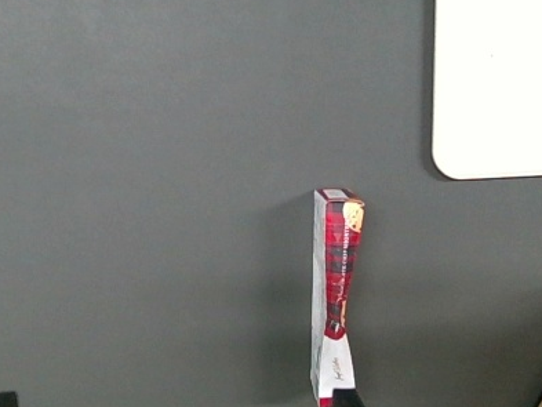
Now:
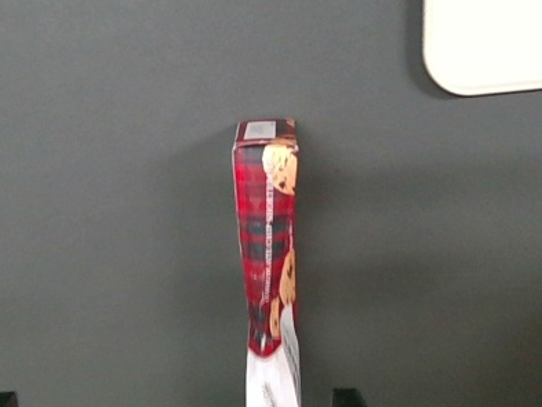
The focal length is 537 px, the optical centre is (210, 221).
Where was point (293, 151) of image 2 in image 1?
[361, 206]
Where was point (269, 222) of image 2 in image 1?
[345, 249]
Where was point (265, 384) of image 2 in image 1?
[335, 359]
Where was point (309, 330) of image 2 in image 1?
[352, 336]
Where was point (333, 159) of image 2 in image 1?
[373, 216]
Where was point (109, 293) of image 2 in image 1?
[214, 304]
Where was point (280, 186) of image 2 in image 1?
[353, 227]
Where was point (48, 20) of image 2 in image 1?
[197, 118]
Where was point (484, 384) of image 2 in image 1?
[473, 381]
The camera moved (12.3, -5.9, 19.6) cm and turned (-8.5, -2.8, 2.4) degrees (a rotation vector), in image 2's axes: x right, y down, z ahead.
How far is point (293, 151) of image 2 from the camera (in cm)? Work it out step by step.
Same point in image 1: (361, 206)
Lens distortion: small
With the camera's turn undone = (361, 206) rotated by (8.5, 2.8, -2.4) degrees = (390, 117)
Parallax in x = 390 - 293 = 97 px
Pixels from centre = 390 - 210 = 180 px
Depth = (focal length * move right - pixels from centre * move ahead) / parallax = (537 * 12.3 - 180 * 19.6) / 97 = (6605.1 - 3528) / 97 = 3077.1 / 97 = 31.7 cm
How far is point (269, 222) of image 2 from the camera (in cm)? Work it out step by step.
Same point in image 1: (345, 249)
Lens distortion: small
With the camera's turn undone = (345, 249) rotated by (8.5, 2.8, -2.4) degrees = (373, 163)
Parallax in x = 373 - 269 = 104 px
Pixels from centre = 373 - 210 = 163 px
Depth = (focal length * move right - pixels from centre * move ahead) / parallax = (537 * 12.3 - 163 * 19.6) / 104 = (6605.1 - 3194.8) / 104 = 3410.3 / 104 = 32.8 cm
